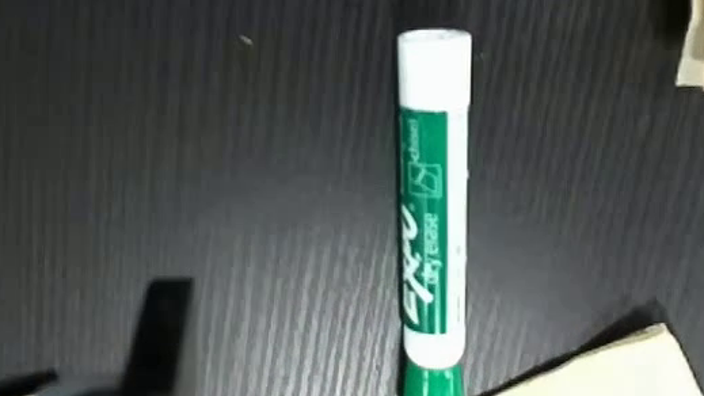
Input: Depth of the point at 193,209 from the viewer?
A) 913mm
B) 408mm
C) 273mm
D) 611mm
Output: C) 273mm
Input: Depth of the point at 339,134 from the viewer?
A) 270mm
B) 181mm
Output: A) 270mm
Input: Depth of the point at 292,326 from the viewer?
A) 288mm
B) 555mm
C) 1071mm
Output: A) 288mm
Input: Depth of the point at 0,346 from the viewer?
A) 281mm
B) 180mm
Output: A) 281mm
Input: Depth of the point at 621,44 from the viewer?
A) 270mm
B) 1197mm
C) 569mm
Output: A) 270mm
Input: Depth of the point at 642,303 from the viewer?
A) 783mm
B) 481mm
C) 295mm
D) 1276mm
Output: C) 295mm
